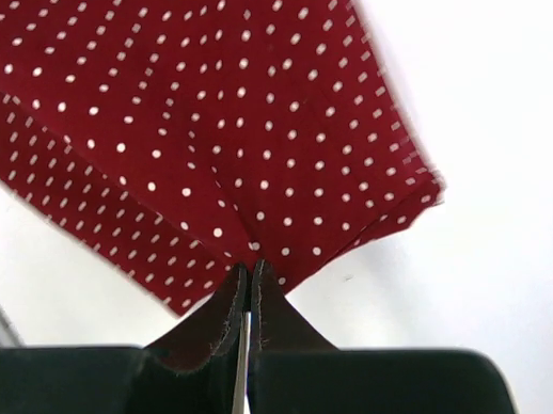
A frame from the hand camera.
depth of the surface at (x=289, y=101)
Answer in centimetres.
Around 22.9 centimetres.
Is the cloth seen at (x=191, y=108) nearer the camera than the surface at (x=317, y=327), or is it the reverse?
The cloth seen at (x=191, y=108) is closest.
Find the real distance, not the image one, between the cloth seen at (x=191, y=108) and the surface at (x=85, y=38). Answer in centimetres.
They're about 6.3 centimetres apart.
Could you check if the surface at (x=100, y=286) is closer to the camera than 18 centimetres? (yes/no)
no
